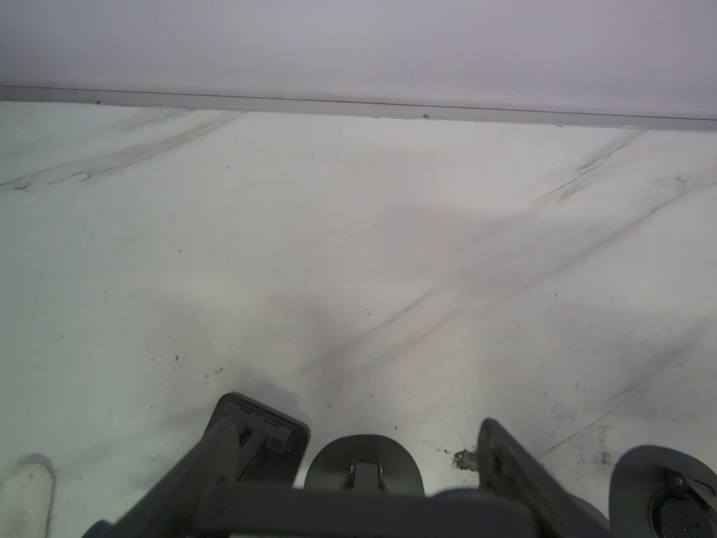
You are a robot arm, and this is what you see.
Estimate depth: the spot at pixel (514, 172). In cm, please.
Answer:
26.9 cm.
Looking at this photo, what's the depth of the spot at pixel (716, 481), in cm?
Answer:
20.2 cm.
How far is the spot at pixel (441, 34) from where the picture was taken, in cm?
Answer:
24.8 cm.
